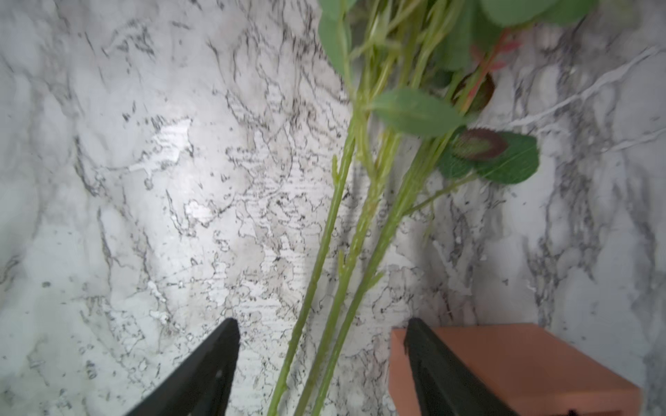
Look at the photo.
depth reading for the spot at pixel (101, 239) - 14 cm
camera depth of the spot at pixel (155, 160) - 14 cm
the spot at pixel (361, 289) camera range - 16 cm
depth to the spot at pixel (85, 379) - 15 cm
